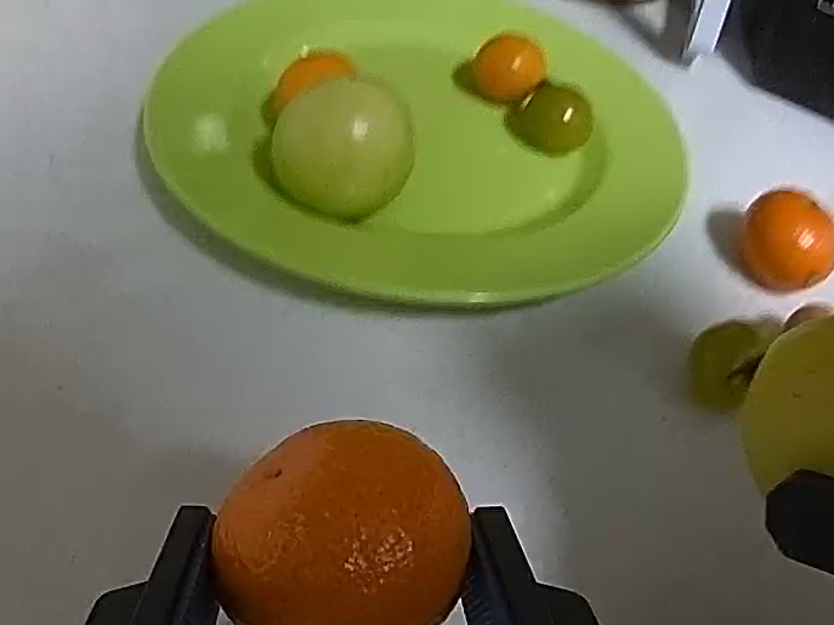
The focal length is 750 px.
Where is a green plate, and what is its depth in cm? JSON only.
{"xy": [493, 221], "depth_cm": 26.6}
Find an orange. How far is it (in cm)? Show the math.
Location: (345, 533)
Endpoints: (211, 546), (469, 546)
Apparent span = 469 - 211 = 258 px
Physical span ≈ 3.7 cm
Depth = focal length · physical span / apparent span = 750 · 3.7 / 258 = 10.8 cm
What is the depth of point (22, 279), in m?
0.245
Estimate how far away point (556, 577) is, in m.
0.188
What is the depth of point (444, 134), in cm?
29.8
